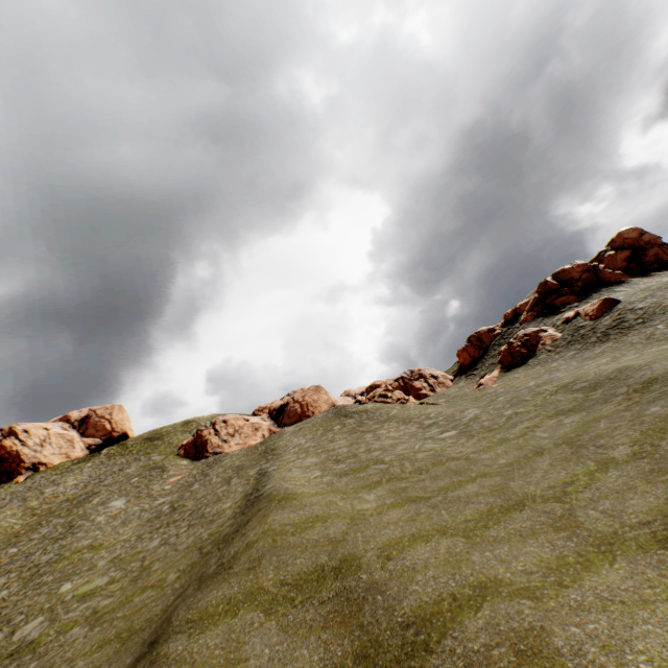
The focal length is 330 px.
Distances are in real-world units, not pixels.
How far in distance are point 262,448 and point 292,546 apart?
88.4 feet

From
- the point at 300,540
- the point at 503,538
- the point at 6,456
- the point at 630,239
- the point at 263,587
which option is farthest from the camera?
the point at 6,456

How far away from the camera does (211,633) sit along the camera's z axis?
9195 millimetres

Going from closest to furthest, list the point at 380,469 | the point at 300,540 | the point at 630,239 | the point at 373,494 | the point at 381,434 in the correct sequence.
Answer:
1. the point at 300,540
2. the point at 373,494
3. the point at 380,469
4. the point at 381,434
5. the point at 630,239

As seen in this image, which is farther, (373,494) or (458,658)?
(373,494)

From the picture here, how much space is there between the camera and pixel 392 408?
34625 mm

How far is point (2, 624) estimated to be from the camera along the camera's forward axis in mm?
18031

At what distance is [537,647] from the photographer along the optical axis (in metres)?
5.60

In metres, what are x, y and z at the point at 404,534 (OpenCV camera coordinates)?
(2.29, 6.52, 10.84)

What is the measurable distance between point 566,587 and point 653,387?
1193cm

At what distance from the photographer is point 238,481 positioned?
2755 cm

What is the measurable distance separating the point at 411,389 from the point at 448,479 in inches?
1270

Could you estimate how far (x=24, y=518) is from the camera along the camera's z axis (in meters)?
37.4

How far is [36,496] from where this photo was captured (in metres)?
44.1

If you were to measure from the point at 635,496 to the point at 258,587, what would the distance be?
434 inches

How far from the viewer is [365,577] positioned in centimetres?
944

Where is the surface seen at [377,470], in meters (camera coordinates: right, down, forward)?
(2.43, 7.65, 18.77)

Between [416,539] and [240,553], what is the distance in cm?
722

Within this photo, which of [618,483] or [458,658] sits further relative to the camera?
[618,483]

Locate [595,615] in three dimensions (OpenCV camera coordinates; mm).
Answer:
(4559, 4905, 5824)

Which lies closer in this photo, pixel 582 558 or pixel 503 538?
pixel 582 558

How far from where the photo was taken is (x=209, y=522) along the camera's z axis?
21.1 metres

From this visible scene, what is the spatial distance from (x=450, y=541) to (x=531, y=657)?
4.33 metres
